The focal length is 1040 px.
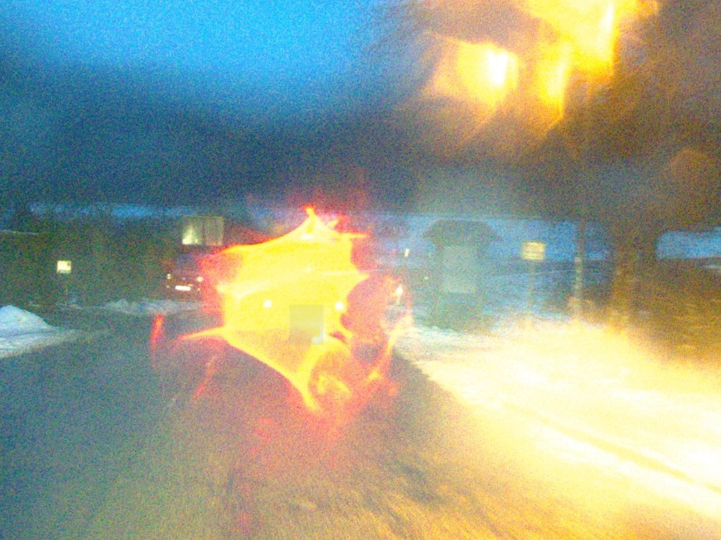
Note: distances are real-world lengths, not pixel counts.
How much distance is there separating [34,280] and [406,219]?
1915 centimetres

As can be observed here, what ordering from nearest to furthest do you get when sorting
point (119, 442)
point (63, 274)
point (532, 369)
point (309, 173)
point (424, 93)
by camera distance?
point (119, 442) < point (532, 369) < point (424, 93) < point (63, 274) < point (309, 173)

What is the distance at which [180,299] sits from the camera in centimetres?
3831

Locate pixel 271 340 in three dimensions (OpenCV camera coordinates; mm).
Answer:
(-1549, 1174, 17996)

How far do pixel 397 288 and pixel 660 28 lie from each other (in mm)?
29963

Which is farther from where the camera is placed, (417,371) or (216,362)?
(216,362)

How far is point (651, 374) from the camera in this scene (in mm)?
14276

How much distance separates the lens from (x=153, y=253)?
120 feet

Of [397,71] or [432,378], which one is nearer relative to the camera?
[432,378]

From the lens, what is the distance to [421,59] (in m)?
17.5

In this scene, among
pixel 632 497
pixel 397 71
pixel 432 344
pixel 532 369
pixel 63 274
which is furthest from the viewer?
pixel 63 274

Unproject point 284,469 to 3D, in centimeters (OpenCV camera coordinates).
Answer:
(-61, 152, 829)

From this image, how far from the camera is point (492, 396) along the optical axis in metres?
12.9

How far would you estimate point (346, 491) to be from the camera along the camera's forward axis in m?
7.52

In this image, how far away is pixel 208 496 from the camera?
726 cm

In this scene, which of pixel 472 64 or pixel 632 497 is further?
pixel 472 64

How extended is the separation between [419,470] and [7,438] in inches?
153

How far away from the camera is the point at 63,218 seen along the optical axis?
2869cm

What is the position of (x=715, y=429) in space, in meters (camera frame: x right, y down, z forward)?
(3.30, 1.41, 9.64)

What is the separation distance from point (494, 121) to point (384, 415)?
28.3 feet

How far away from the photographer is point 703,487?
24.8 ft

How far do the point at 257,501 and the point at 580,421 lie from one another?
419 centimetres

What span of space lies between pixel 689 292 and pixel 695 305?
867 mm
